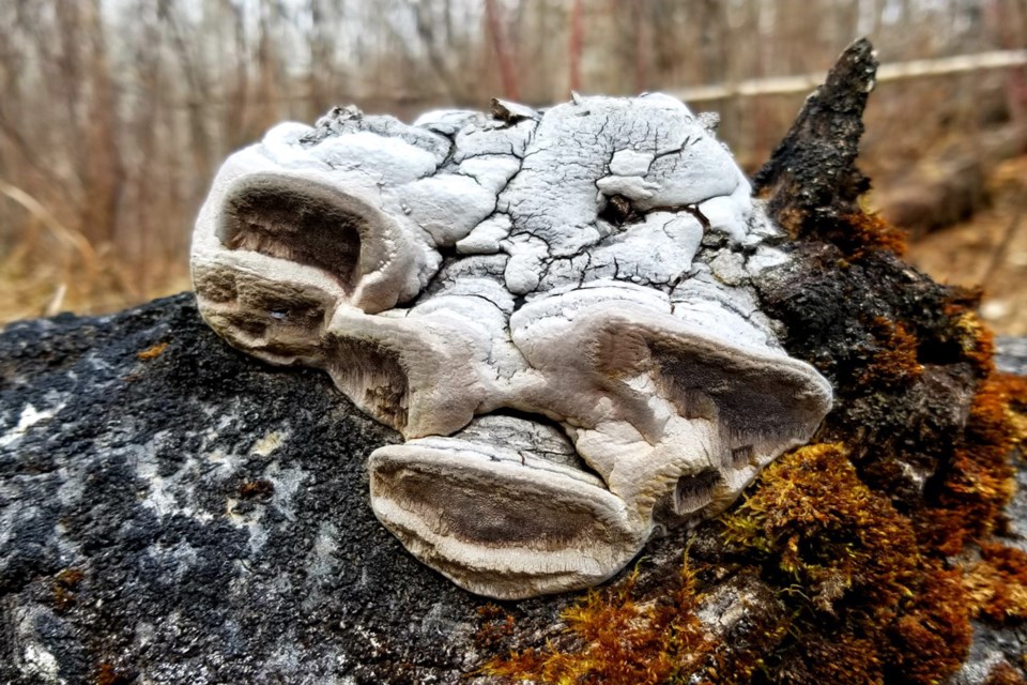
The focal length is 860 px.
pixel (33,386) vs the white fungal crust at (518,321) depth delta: 3.4 centimeters.
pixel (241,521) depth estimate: 19.4 centimeters.
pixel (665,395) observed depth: 18.4 centimeters.
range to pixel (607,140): 21.4 centimeters.
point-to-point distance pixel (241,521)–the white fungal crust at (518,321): 7.7 centimeters.
